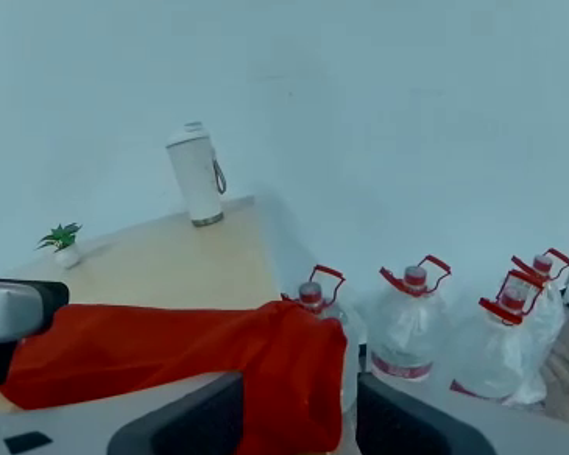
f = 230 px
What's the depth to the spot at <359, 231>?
0.705 metres
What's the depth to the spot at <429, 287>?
0.576 metres
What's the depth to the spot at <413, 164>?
0.639 metres
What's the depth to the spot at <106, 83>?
0.559 metres
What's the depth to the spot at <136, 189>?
0.666 metres
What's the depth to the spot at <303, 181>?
0.662 metres
